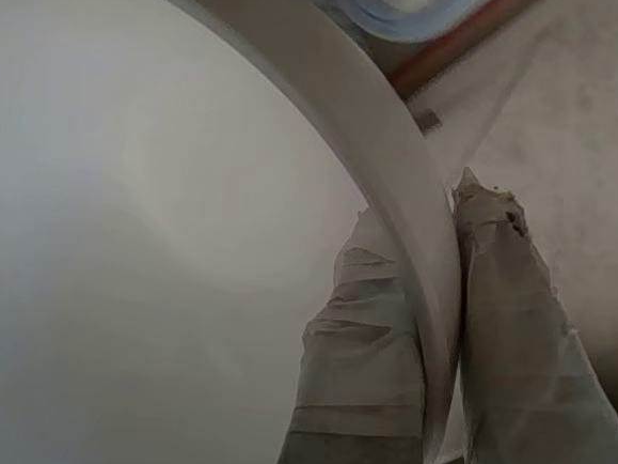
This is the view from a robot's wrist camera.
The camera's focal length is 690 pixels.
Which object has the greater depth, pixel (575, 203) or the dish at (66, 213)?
pixel (575, 203)
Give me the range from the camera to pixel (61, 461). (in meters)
0.14
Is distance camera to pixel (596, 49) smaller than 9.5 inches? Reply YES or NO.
NO
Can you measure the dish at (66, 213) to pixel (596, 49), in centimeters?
55
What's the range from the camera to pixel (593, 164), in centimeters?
60
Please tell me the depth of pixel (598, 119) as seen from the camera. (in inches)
23
